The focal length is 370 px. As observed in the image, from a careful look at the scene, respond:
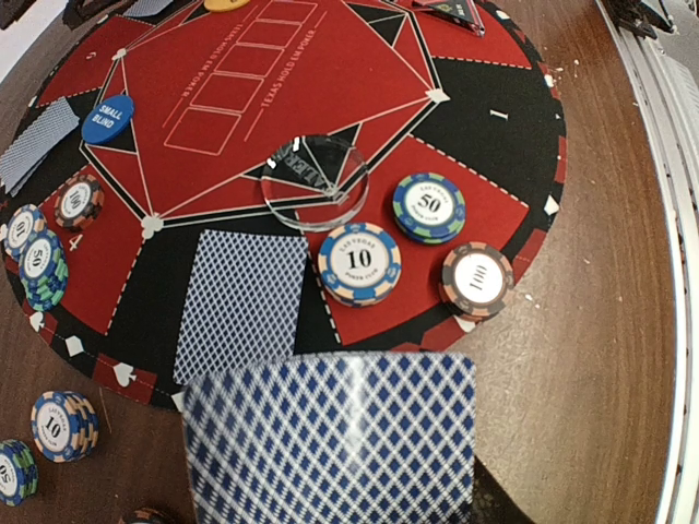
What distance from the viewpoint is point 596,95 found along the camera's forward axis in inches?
9.84

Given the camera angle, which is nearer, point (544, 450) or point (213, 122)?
point (544, 450)

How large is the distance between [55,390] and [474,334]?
0.249 metres

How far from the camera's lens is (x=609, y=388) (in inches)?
6.88

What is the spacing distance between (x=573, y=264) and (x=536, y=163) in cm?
7.2

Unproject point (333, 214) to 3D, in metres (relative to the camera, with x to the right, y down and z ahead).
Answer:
(-0.014, -0.031, 0.196)

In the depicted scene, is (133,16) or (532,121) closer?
(532,121)

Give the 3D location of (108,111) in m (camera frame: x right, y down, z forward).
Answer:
(-0.194, -0.125, 0.221)

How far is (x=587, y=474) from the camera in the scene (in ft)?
0.521

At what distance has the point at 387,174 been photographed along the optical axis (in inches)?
8.24

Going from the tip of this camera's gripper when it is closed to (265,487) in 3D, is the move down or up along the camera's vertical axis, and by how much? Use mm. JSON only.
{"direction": "up", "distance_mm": 17}

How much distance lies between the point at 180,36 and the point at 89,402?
0.982 feet

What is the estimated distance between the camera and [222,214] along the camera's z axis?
0.651 ft

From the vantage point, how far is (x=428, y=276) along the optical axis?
19.0 centimetres

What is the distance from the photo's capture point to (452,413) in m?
0.064

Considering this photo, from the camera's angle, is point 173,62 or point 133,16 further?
point 133,16

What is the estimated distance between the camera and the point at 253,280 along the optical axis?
0.185 metres

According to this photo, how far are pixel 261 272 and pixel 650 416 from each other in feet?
0.822

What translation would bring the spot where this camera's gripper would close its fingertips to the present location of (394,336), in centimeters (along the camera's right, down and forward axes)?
(1.7, -2.1, 8.7)

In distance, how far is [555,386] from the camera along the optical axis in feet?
0.575

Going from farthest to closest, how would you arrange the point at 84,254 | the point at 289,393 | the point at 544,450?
1. the point at 84,254
2. the point at 544,450
3. the point at 289,393

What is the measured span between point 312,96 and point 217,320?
0.158 metres

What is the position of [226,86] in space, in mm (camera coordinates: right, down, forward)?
(-96, -135, 231)

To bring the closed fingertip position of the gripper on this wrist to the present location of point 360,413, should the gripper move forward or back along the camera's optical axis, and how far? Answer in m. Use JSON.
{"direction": "back", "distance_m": 0.035}

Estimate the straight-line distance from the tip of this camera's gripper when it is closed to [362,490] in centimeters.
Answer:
3.9

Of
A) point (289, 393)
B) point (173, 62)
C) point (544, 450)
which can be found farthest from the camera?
point (173, 62)

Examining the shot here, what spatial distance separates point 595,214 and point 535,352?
107mm
